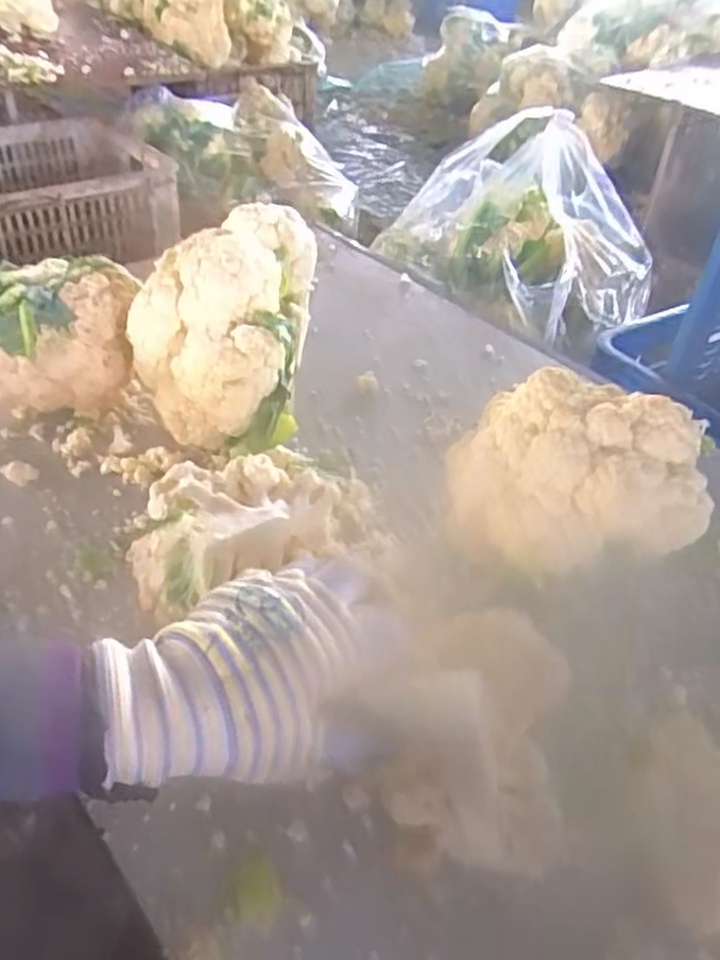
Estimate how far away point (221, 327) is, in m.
0.542
